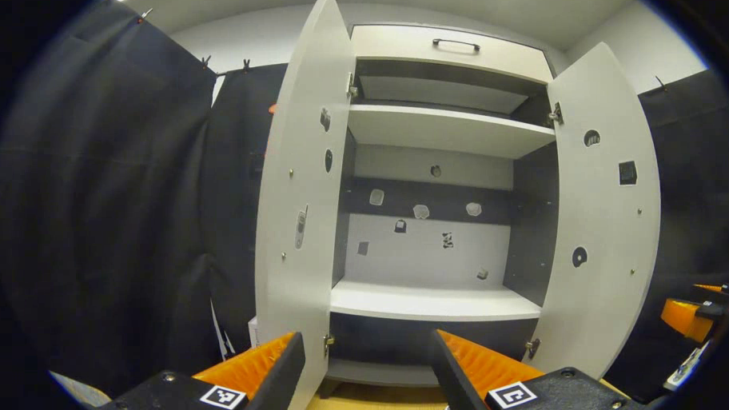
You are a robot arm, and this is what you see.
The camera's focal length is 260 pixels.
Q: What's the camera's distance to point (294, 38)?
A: It's about 43.3 in away.
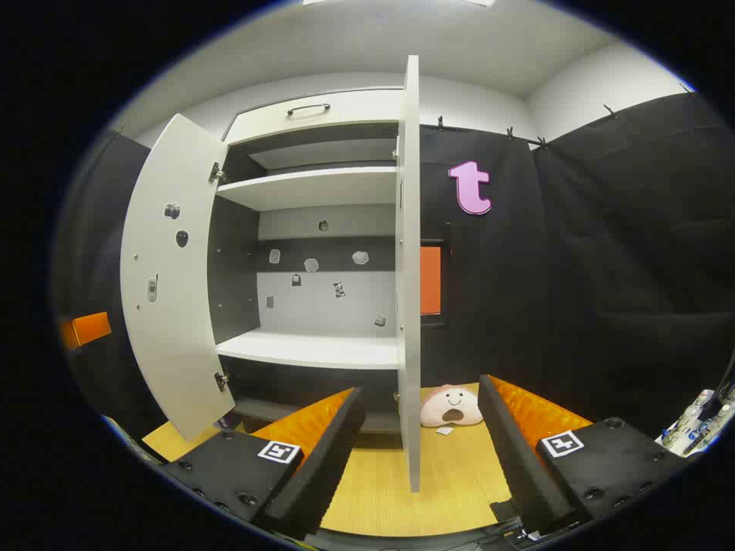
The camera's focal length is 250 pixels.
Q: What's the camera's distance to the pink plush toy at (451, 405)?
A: It's about 23.8 in away.
